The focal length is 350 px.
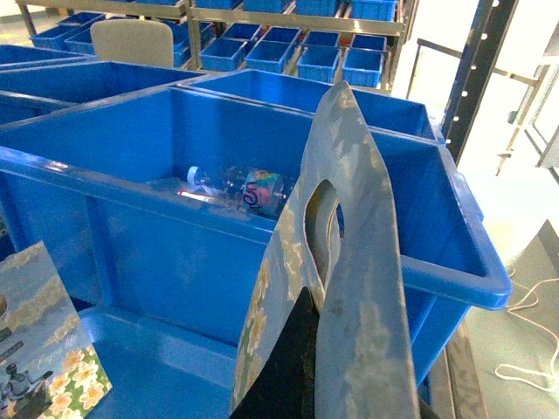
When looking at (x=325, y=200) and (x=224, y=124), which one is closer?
(x=325, y=200)

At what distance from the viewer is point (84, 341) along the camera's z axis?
290mm

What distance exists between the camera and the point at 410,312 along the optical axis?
0.257 meters

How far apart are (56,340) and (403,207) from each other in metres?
0.485

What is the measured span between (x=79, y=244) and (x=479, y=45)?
2.198 ft

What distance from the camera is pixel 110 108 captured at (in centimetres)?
48.4

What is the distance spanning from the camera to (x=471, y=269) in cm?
27.0

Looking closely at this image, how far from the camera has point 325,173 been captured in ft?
0.329

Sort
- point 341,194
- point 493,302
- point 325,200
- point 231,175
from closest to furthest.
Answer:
point 341,194 → point 325,200 → point 493,302 → point 231,175

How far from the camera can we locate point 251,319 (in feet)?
0.519

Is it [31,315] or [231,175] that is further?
[231,175]

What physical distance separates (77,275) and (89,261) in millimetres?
34

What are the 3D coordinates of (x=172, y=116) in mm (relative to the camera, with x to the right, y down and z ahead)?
(-201, -180, 624)

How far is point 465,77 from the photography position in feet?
2.012

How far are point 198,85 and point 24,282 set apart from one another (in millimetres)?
529

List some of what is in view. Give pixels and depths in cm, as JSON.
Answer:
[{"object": "plastic bottle", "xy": [253, 190], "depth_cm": 53.5}]

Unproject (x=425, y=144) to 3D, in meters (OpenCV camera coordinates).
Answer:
(0.214, -0.111, 0.529)

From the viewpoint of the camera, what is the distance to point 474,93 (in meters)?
0.617
